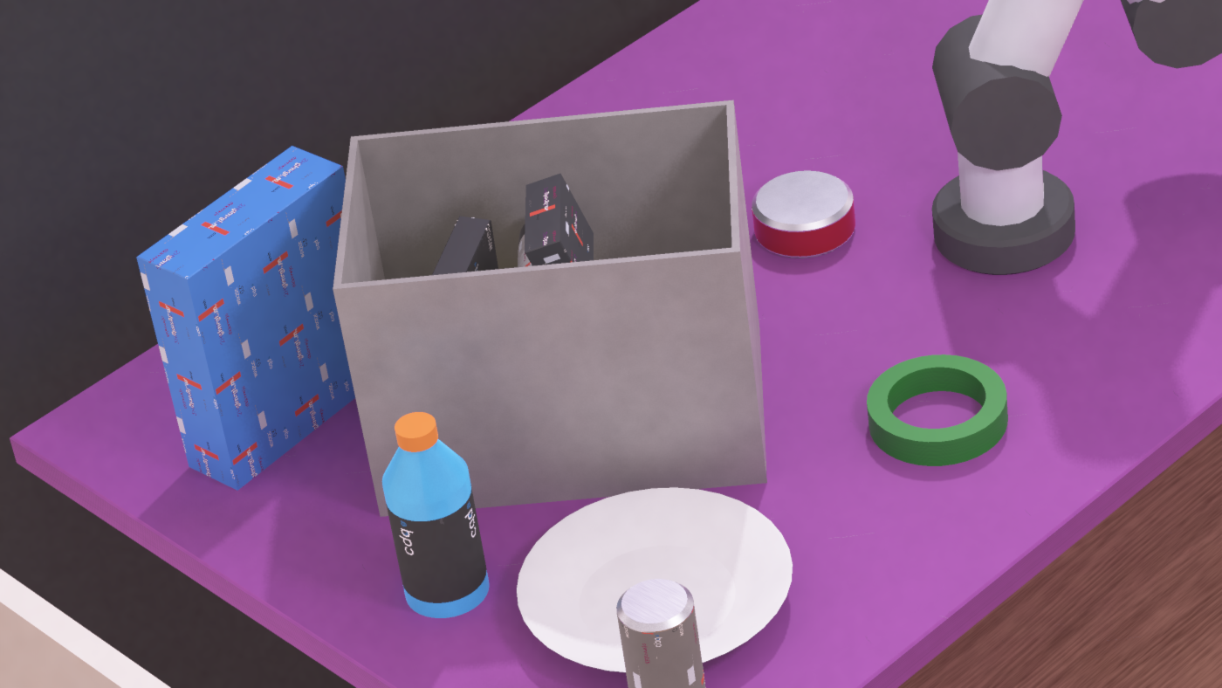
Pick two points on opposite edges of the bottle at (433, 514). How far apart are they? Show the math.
Actual span ≈ 6.2 cm
Edges: (390, 523), (474, 506)
Apparent span = √((474 - 390)² + (523 - 506)²) = 86 px
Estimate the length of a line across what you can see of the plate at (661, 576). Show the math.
Actual span ≈ 20.3 cm
Edges: (517, 595), (790, 561)
Apparent span = √((790 - 517)² + (595 - 561)²) = 275 px
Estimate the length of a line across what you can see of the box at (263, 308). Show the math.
Actual span ≈ 21.7 cm
Edges: (233, 187), (297, 442)
Apparent span = √((297 - 233)² + (442 - 187)²) = 263 px
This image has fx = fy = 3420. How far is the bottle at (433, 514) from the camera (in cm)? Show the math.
Distance = focal length × actual span / apparent span = 3420 × 6.2 / 86 = 246.6 cm
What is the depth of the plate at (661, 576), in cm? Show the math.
Distance = focal length × actual span / apparent span = 3420 × 20.3 / 275 = 252.5 cm
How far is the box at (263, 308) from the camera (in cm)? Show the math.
Distance = focal length × actual span / apparent span = 3420 × 21.7 / 263 = 282.2 cm
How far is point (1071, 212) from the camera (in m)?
2.795
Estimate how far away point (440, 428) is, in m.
2.586
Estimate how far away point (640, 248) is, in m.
2.722
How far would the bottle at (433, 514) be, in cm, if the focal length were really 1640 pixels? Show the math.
Distance = focal length × actual span / apparent span = 1640 × 6.2 / 86 = 118.2 cm
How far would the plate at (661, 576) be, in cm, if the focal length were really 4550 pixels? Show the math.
Distance = focal length × actual span / apparent span = 4550 × 20.3 / 275 = 335.9 cm
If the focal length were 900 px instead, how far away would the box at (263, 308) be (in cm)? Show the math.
Distance = focal length × actual span / apparent span = 900 × 21.7 / 263 = 74.3 cm
